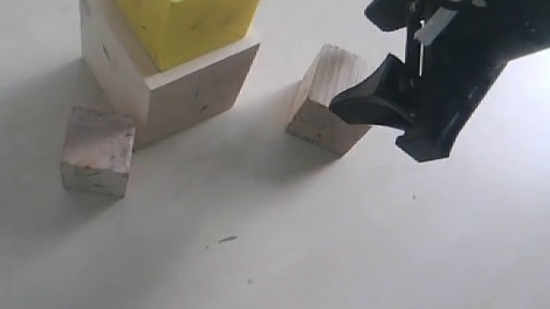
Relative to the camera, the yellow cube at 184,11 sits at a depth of 28 centimeters.
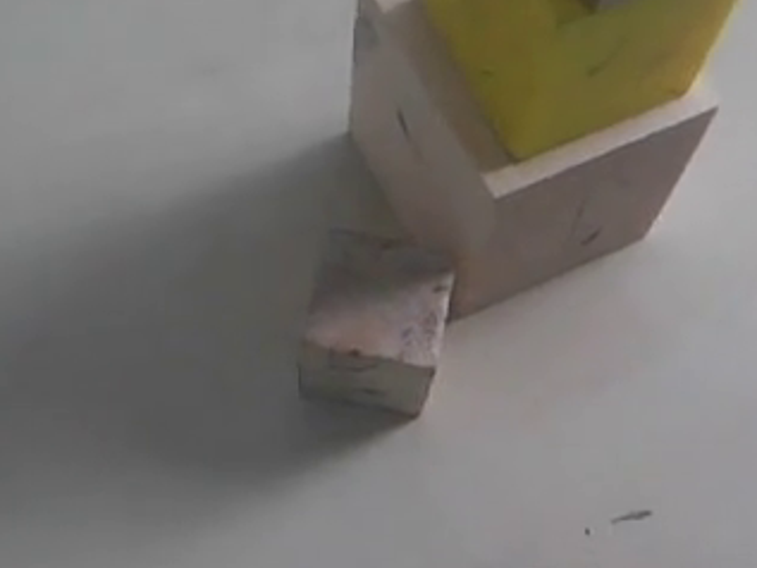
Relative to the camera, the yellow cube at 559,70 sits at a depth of 29 centimeters.
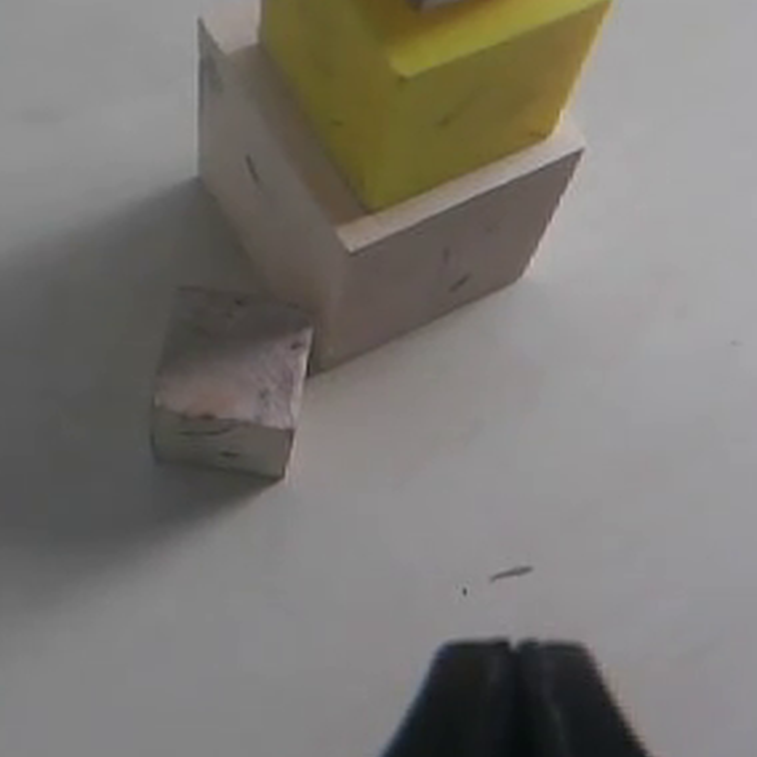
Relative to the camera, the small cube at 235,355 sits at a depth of 36 centimeters.
